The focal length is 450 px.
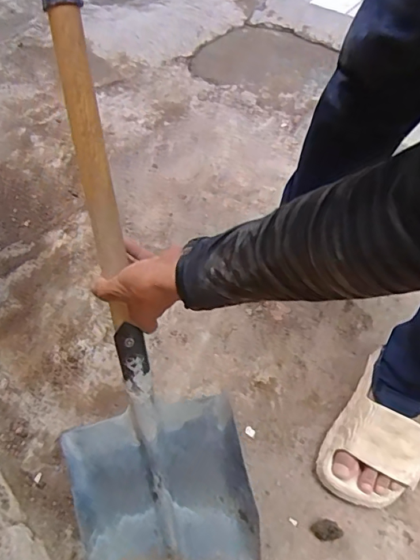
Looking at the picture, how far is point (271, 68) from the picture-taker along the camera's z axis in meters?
1.46

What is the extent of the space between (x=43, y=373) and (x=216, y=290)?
0.51m

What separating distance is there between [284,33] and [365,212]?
4.947 ft

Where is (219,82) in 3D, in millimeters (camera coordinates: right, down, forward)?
(24, -649, 1454)

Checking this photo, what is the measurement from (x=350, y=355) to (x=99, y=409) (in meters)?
0.47

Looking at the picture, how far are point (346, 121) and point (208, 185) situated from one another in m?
0.53

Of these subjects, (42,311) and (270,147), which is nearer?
(42,311)

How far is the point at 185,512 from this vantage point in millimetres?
624

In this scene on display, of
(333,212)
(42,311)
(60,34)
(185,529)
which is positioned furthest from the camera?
(42,311)

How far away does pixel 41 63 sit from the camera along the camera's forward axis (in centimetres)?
140.8

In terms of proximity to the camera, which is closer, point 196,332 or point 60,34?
point 60,34

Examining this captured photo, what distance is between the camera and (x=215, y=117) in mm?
1330

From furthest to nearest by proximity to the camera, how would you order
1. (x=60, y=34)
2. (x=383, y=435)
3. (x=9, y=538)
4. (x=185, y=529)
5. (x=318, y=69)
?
(x=318, y=69) → (x=383, y=435) → (x=185, y=529) → (x=9, y=538) → (x=60, y=34)

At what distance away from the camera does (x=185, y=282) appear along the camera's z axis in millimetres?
423

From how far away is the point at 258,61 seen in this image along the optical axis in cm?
149.6

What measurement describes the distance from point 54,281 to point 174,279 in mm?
553

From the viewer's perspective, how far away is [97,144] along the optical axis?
1.565 ft

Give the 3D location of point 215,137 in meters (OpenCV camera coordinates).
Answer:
(0.010, -0.407, 1.267)

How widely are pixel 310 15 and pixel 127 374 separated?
1.52m

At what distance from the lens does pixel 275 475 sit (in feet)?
2.42

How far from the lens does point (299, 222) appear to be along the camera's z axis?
0.34 metres

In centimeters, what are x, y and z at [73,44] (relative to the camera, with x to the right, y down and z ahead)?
(-14.2, -24.5, 43.7)

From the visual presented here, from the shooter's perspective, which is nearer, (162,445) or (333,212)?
(333,212)
